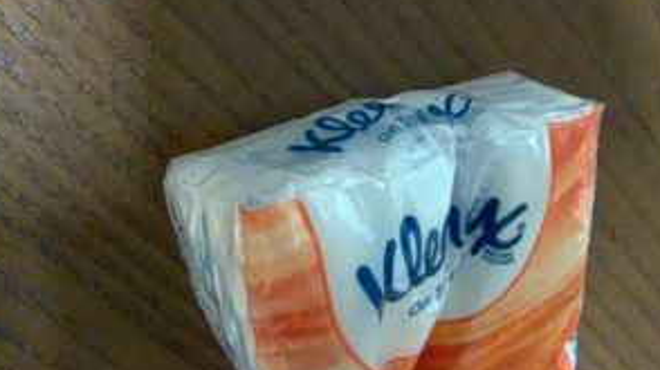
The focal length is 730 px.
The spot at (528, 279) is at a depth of 3.5 inches.
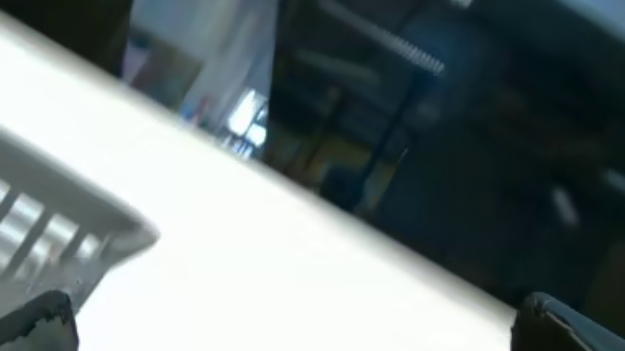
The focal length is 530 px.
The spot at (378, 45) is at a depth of 92.7 inches.
